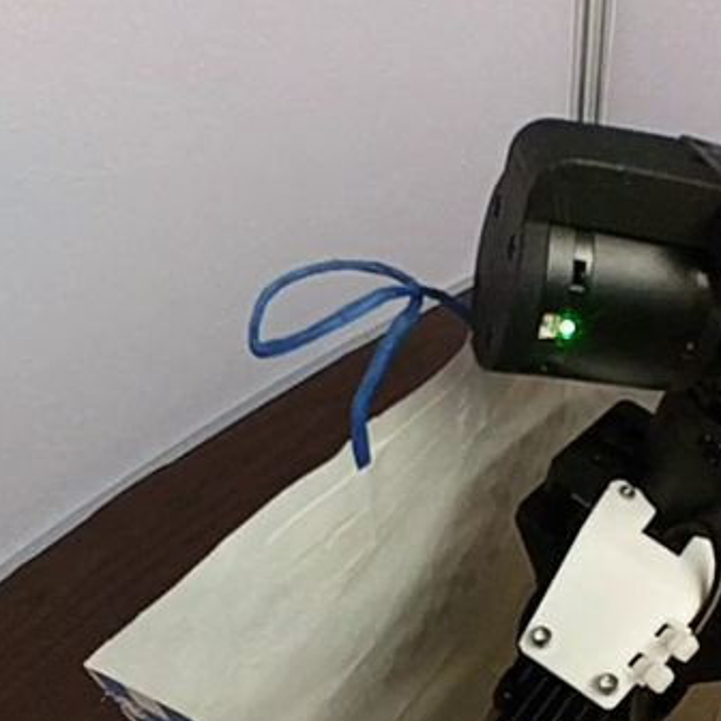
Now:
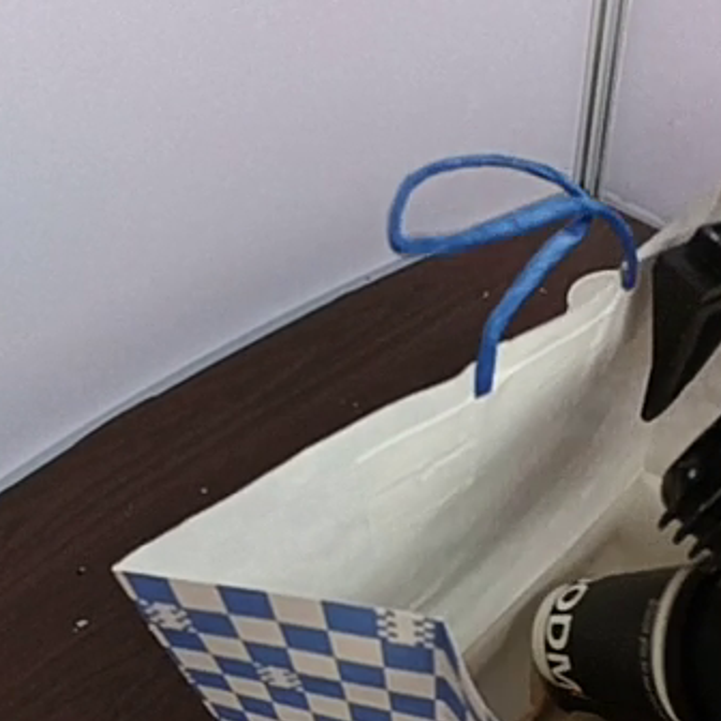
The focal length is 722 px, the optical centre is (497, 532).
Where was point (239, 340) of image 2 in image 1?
[245, 404]
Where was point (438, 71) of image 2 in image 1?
[426, 127]
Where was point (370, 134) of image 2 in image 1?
[362, 194]
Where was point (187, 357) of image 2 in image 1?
[196, 423]
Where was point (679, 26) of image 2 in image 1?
[660, 65]
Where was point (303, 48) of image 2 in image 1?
[292, 115]
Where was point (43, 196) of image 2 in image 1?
[47, 277]
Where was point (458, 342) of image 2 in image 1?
hidden
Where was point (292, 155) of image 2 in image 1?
[287, 221]
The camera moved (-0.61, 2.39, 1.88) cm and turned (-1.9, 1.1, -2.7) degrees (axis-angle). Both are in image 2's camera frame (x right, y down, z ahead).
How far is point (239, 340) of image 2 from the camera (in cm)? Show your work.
Same point in image 1: (245, 404)
Lens distortion: too large to triangulate
Estimated depth ~ 64.0 cm
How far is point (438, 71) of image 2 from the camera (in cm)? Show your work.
Same point in image 1: (426, 127)
Lens distortion: too large to triangulate
Estimated depth ~ 62.3 cm
